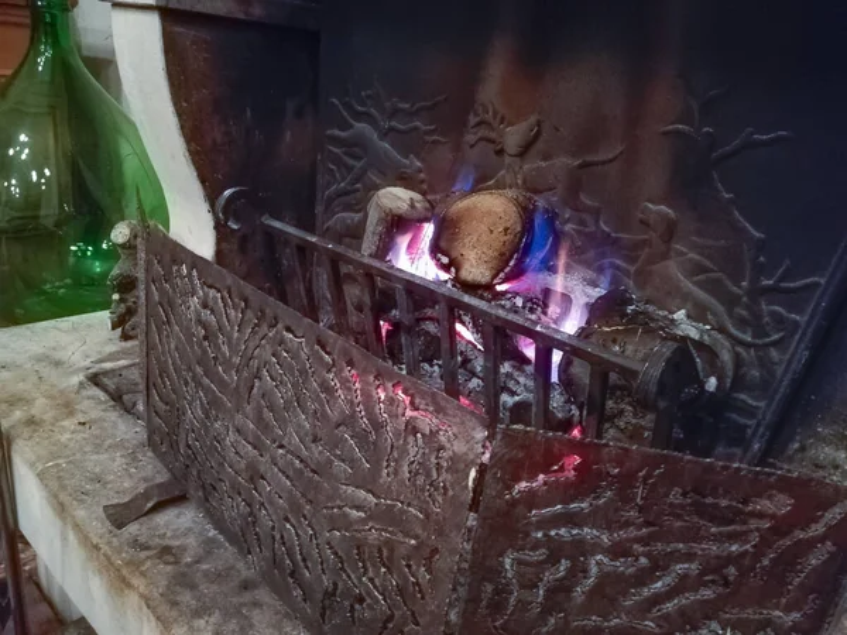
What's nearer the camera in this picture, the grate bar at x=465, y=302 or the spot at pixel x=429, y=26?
the grate bar at x=465, y=302
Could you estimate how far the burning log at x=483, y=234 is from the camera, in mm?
1293 millimeters
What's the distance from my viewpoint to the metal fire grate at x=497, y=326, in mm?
1107 millimeters
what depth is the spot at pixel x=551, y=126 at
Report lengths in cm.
127 centimeters
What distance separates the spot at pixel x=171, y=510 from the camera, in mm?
1177 millimeters
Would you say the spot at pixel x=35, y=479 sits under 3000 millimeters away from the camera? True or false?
true
